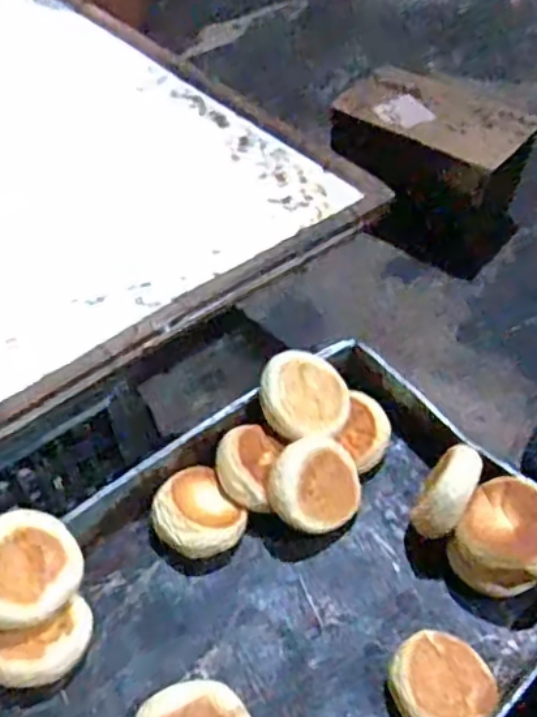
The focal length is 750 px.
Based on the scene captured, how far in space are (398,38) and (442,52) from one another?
10.9 centimetres

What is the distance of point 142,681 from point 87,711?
5.1 centimetres

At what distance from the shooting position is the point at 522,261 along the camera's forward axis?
1254 mm

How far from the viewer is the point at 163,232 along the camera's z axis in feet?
2.891

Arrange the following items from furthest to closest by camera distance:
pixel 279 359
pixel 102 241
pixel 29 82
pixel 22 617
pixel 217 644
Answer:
pixel 29 82
pixel 102 241
pixel 279 359
pixel 217 644
pixel 22 617

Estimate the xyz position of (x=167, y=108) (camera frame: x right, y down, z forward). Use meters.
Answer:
(-0.137, -0.341, 1.052)

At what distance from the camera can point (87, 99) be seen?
3.539 ft

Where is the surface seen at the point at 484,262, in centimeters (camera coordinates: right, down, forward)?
(35.9, -15.9, 123.8)

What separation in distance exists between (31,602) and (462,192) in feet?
2.981

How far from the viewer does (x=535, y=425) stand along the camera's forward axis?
3.353ft

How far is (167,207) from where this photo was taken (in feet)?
3.023

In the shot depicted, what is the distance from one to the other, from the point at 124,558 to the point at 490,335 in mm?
708

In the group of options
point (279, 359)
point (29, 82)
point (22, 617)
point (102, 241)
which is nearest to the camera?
point (22, 617)

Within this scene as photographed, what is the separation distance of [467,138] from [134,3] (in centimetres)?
62.6

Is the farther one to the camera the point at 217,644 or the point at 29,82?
the point at 29,82

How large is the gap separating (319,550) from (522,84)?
0.957 m

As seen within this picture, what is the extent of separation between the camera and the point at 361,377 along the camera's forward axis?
85.3 cm

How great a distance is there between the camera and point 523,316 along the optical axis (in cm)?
117.4

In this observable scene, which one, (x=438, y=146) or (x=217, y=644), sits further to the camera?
(x=438, y=146)

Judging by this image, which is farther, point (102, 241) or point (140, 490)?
point (102, 241)

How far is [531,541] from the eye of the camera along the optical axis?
0.668m

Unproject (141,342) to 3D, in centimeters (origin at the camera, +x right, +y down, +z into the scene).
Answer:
(-12.2, -1.5, 72.7)

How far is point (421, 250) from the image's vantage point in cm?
126.7
